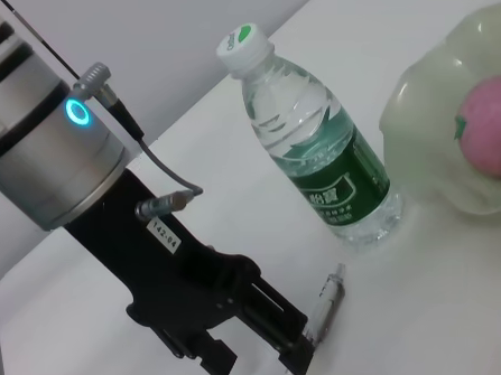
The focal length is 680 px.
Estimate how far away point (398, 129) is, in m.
0.485
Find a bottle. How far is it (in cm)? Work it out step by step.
Position in the image: (317, 158)
Endpoints: (231, 31), (384, 235)
Size in pixels = sqrt((384 - 231)^2 + (235 - 31)^2) = 255 px
Actual size: about 17.9 cm
Depth = focal length * actual size / size in pixels = 680 * 17.9 / 255 = 47.7 cm
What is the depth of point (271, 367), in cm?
46.0
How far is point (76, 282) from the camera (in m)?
0.705
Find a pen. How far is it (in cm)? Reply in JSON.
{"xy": [326, 298], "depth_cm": 46.5}
